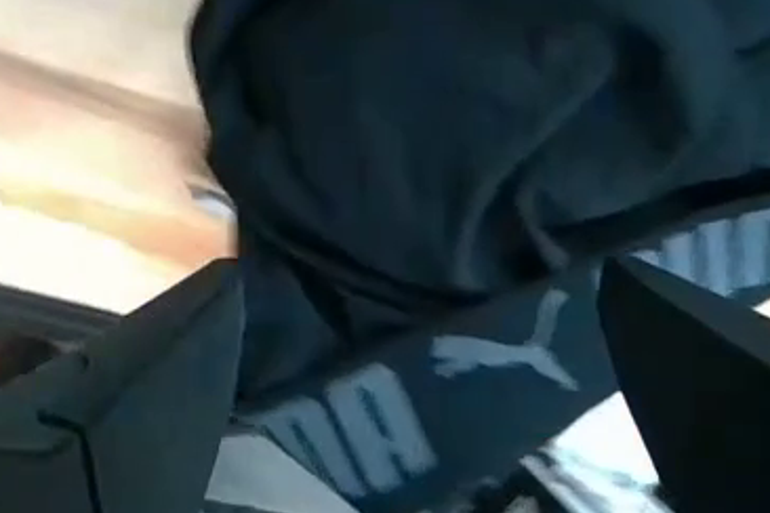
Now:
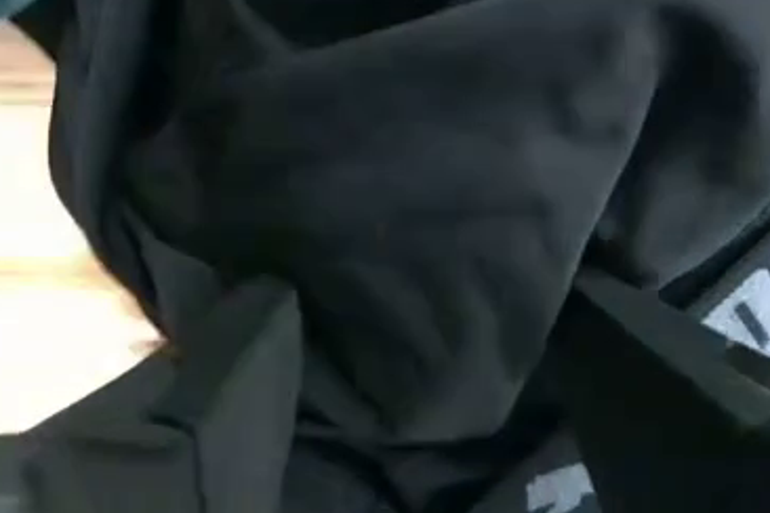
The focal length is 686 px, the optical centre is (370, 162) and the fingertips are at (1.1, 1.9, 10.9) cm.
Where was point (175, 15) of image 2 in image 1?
out of view
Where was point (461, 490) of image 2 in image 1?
[389, 328]
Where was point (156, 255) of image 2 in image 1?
[223, 106]
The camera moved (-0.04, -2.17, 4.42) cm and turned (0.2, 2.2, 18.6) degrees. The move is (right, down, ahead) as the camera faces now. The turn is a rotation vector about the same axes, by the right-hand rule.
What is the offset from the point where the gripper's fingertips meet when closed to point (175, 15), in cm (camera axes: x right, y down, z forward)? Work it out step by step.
In image 1: out of view, so can't triangulate
Depth: about 11.4 cm
Right of the camera = (x - centre x) * depth / focal length = (175 - 370) * 11.4 / 686 = -3.2 cm
Down from the camera = (y - centre y) * depth / focal length = (15 - 162) * 11.4 / 686 = -2.4 cm
From the fingertips = (right, down, depth) - fingertips = (-3.2, -2.4, 11.4) - (1.1, 1.9, 10.9) = (-4.3, -4.3, 0.5) cm
Would the fingertips close on that exact spot? no
